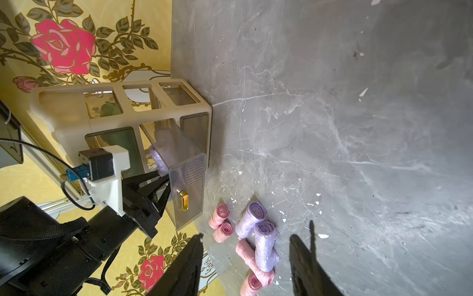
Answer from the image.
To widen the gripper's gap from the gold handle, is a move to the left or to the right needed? right
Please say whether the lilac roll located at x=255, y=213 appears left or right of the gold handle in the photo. right
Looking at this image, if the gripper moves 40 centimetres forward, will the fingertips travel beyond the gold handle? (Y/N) Y
